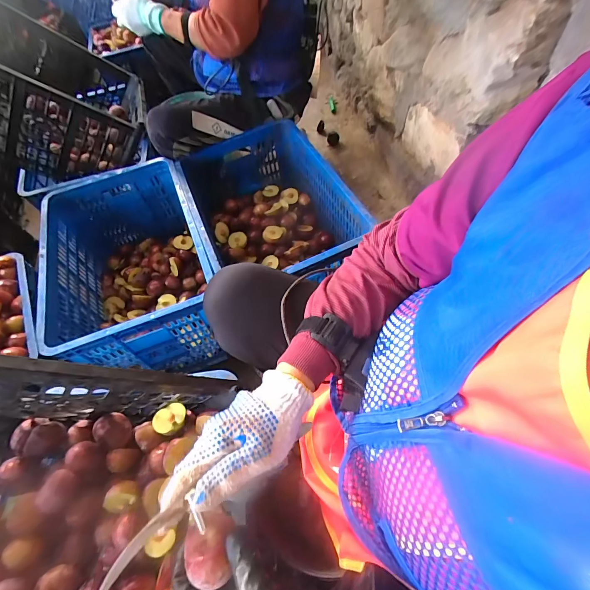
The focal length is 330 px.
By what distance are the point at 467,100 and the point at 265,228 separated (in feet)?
1.971

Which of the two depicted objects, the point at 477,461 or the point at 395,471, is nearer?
the point at 477,461

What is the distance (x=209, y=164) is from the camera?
102.7cm

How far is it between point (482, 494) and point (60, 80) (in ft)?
5.083

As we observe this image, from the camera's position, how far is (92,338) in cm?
64.8

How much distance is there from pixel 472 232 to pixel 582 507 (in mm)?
165

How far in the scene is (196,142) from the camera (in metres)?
0.929

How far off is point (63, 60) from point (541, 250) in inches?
56.59

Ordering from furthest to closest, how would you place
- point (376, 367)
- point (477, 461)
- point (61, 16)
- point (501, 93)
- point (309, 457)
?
1. point (61, 16)
2. point (501, 93)
3. point (309, 457)
4. point (376, 367)
5. point (477, 461)

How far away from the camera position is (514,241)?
20.4cm

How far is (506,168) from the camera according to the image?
8.92 inches

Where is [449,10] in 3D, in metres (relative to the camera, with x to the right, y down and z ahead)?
(0.372, -0.684, 0.795)

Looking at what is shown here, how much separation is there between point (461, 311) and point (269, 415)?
179 mm

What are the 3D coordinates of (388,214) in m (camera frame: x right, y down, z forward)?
(0.329, -0.284, 1.159)

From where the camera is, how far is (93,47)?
1397 millimetres

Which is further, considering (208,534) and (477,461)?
(208,534)

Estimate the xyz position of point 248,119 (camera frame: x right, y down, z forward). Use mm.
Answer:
(-135, -511, 961)

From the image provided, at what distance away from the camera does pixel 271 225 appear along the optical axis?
3.231 ft

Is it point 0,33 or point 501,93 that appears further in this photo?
point 0,33

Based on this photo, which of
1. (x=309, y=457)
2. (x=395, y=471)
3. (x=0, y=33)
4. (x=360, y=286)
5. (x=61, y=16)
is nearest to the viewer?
(x=395, y=471)

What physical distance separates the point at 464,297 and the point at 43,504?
58.7cm

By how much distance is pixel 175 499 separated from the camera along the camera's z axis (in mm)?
268

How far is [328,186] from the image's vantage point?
0.899 meters
